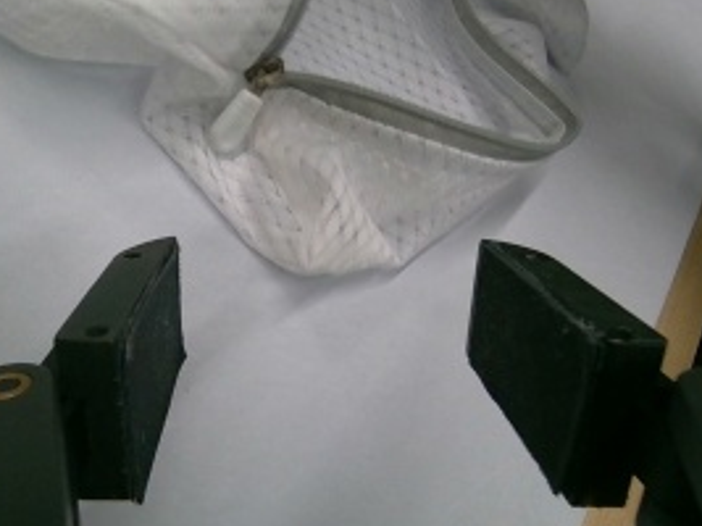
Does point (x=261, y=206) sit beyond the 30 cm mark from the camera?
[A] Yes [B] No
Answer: B
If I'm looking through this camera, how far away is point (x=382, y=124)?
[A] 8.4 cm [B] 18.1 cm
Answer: B
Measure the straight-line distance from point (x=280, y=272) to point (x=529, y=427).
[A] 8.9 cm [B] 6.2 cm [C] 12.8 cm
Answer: A
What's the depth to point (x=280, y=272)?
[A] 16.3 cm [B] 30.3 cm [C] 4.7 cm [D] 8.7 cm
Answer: A
